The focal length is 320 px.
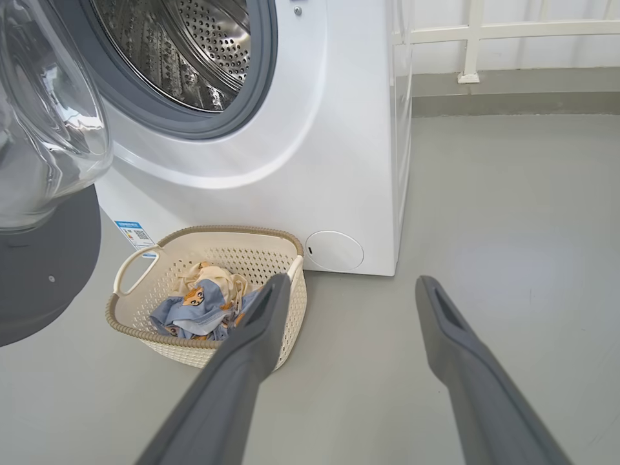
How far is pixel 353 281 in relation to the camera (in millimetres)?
601

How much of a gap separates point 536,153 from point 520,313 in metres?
0.526

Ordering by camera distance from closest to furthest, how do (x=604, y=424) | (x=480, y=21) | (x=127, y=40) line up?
(x=604, y=424)
(x=127, y=40)
(x=480, y=21)

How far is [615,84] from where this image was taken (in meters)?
0.856

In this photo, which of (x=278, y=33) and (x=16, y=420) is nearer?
(x=278, y=33)

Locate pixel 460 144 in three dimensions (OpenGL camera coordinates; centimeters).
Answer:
(43.0, 25.4, -89.0)

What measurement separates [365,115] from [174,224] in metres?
0.430

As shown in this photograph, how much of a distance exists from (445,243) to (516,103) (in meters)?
0.639

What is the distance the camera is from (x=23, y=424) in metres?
0.529

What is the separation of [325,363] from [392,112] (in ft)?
1.218

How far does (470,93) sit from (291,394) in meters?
0.985

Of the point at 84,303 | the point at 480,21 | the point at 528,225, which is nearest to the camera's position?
the point at 528,225

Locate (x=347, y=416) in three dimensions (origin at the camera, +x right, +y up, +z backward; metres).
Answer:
(0.050, -0.248, -0.432)

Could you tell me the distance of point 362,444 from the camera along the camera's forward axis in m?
0.404

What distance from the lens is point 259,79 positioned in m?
0.400

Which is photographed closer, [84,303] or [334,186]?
[334,186]

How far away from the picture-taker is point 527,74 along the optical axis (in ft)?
3.315

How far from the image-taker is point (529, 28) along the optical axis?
868 millimetres

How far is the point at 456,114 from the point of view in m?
1.010

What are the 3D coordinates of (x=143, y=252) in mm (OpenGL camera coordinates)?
(-273, -32, -561)

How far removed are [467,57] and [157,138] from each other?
94.1 centimetres

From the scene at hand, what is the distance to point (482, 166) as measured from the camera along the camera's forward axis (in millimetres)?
792

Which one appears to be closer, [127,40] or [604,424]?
[604,424]
